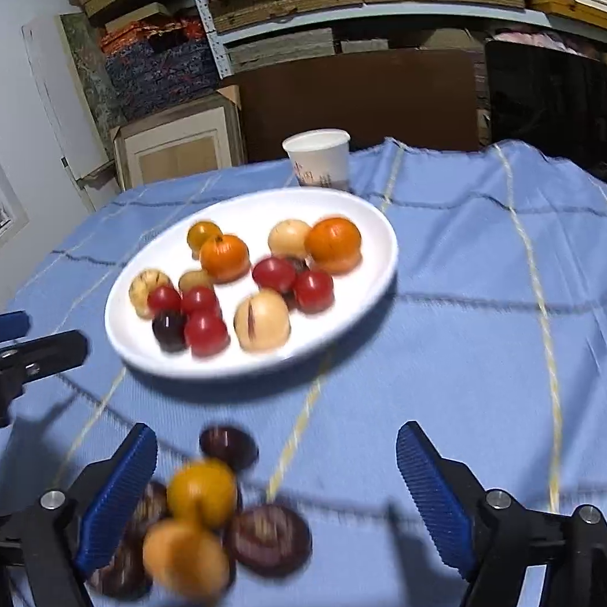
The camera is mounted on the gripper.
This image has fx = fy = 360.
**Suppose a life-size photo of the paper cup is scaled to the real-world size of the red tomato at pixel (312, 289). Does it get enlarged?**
No

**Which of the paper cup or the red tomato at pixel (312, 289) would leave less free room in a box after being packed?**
The paper cup

